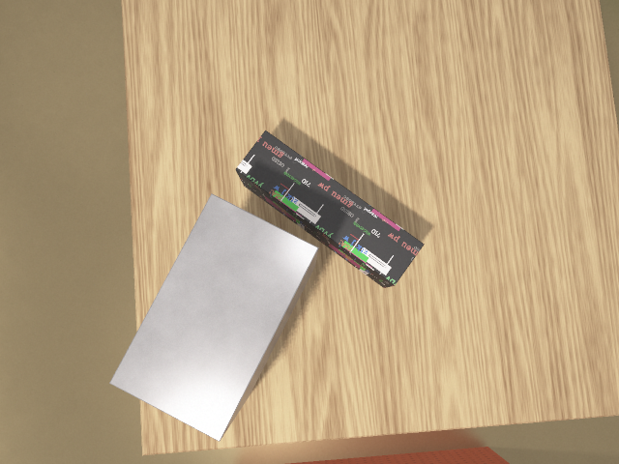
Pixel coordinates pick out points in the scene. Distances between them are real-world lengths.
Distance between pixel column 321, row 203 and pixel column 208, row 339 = 24 centimetres
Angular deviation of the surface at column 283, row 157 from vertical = 90°
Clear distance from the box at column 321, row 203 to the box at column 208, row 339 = 3 centimetres
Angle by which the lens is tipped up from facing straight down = 7°
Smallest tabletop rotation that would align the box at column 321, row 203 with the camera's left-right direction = 36°
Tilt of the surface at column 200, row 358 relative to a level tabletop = 0°
